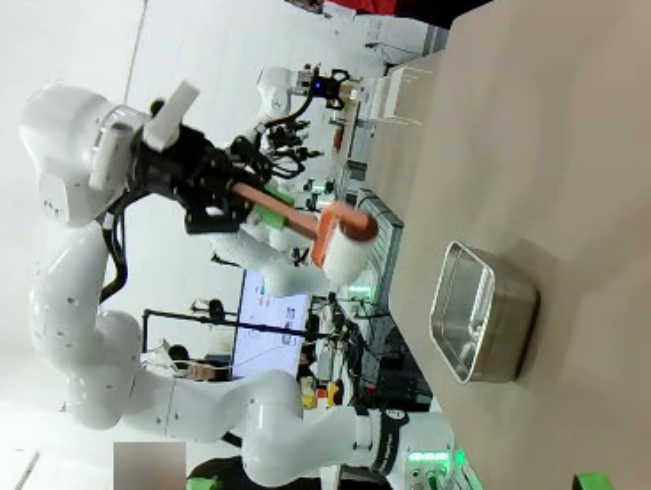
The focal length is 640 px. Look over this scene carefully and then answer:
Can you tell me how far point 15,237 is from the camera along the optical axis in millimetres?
3792

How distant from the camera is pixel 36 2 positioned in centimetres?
354.3

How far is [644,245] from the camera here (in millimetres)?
459

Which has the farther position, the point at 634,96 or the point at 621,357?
the point at 634,96

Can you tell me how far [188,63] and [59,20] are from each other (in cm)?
88.1

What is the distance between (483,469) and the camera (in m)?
0.677

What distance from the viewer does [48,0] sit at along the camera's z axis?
3548 mm

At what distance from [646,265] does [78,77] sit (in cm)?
381.5

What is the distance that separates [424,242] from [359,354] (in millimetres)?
1338

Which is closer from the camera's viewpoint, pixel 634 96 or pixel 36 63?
pixel 634 96

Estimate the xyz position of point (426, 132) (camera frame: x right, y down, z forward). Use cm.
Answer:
(19.2, -22.2, 123.2)

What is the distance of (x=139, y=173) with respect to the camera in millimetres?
691

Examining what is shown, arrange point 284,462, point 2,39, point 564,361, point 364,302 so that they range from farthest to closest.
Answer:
point 2,39 > point 364,302 > point 284,462 > point 564,361

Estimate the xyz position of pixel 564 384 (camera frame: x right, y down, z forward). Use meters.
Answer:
(0.216, 0.124, 0.543)

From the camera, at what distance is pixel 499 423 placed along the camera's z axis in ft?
2.187

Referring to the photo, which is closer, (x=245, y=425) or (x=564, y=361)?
(x=564, y=361)

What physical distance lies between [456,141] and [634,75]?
1.704ft

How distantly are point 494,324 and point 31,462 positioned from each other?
3732mm

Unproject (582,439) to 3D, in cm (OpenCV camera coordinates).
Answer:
(21.4, 16.1, 49.0)

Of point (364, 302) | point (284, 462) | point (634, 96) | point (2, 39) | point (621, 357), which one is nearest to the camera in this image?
point (621, 357)

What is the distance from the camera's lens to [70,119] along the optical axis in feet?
2.272

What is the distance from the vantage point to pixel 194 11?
367.1cm

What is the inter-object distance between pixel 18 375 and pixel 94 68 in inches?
79.73
